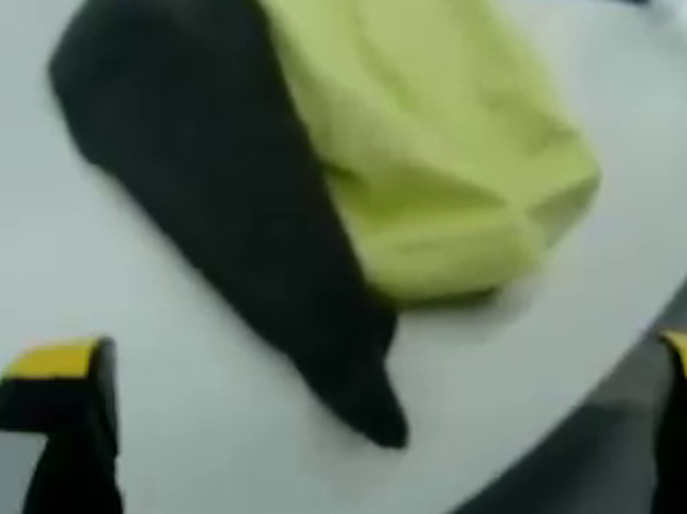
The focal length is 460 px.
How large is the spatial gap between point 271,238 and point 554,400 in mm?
168

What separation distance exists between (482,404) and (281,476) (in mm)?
100

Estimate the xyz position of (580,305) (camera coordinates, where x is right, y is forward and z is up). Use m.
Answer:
(0.137, 0.246, -0.035)

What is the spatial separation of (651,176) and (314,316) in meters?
0.292

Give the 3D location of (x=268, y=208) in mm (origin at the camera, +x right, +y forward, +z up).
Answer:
(-33, 202, 21)

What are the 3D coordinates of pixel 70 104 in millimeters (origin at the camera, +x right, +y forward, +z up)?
(-144, 199, 70)

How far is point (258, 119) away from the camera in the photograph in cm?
21.3

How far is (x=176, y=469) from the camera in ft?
0.556

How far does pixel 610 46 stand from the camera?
359 mm

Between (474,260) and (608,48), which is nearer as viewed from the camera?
(474,260)

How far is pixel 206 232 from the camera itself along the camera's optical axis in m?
0.194

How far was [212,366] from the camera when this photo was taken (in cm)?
18.8

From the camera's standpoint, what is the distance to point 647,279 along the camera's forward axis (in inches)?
10.49

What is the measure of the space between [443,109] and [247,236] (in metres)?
0.146

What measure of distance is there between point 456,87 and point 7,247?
274mm

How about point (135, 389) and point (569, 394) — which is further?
point (569, 394)

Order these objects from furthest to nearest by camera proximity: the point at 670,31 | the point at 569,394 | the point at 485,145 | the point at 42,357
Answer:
the point at 670,31 → the point at 485,145 → the point at 569,394 → the point at 42,357

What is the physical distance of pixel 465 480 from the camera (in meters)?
0.197

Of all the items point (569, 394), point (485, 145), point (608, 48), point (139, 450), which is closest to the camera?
point (139, 450)

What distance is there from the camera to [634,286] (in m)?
0.262

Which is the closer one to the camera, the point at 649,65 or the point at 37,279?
the point at 37,279

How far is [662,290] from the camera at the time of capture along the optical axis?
26.7 cm

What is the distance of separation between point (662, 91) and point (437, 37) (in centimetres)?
26.6
